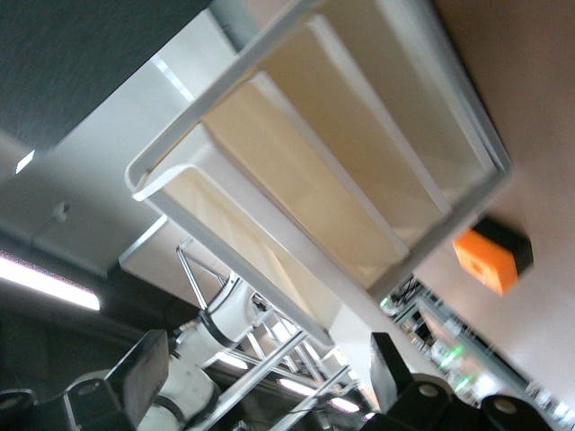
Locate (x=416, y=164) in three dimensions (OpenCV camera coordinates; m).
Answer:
(0.131, -0.057, 0.360)

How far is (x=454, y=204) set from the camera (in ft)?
1.30

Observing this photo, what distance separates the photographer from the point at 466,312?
1129 millimetres

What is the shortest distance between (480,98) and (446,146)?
6.6 cm

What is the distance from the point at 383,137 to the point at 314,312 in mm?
211

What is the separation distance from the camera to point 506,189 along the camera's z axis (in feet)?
1.39

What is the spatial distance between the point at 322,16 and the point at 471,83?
0.540 feet

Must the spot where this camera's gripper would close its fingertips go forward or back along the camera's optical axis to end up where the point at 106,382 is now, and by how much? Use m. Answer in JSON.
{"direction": "back", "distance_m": 0.055}

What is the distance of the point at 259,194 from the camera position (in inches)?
10.25

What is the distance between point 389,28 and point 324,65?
0.229ft

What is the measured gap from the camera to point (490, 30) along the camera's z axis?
0.28 m

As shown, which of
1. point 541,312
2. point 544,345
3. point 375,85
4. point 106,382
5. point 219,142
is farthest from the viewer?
point 544,345

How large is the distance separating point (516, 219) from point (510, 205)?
0.03 metres

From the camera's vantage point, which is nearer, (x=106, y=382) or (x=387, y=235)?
(x=106, y=382)

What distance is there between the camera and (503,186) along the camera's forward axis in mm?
409

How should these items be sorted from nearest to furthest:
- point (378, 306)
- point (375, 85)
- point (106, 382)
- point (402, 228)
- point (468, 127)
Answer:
point (106, 382) < point (378, 306) < point (375, 85) < point (468, 127) < point (402, 228)

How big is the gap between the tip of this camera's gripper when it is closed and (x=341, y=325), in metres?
0.21

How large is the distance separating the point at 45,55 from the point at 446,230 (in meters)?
2.62

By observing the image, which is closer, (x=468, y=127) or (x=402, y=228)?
(x=468, y=127)

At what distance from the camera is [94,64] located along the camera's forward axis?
7.509 feet

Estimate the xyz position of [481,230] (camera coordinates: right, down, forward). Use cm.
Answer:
(28.3, 1.6, 51.3)

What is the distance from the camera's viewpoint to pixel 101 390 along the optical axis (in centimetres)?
10.4

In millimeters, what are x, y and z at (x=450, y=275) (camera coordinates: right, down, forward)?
(433, 151, 938)

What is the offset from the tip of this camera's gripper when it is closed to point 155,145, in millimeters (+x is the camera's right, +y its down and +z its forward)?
(-97, -121, 113)

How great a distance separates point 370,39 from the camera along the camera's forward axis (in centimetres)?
31.8

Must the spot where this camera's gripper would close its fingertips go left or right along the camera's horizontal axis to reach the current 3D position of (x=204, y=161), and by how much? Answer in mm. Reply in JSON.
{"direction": "left", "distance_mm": 50}

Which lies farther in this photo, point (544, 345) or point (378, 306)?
point (544, 345)
